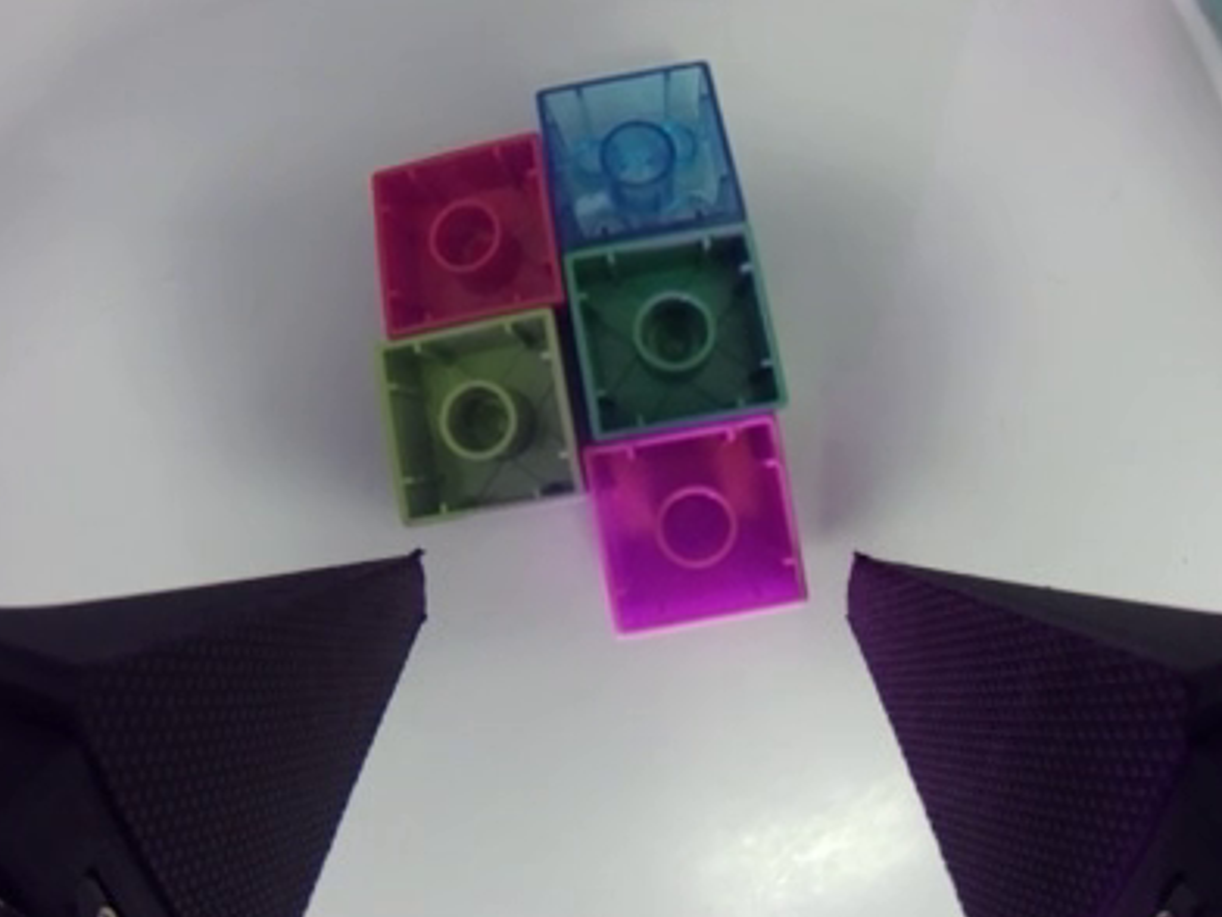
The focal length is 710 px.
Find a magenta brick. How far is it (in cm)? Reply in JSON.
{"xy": [690, 488], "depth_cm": 11.3}
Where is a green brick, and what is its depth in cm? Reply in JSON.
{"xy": [475, 397], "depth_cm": 11.8}
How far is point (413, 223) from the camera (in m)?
0.123
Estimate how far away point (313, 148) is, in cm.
14.3
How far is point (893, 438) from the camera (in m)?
0.133
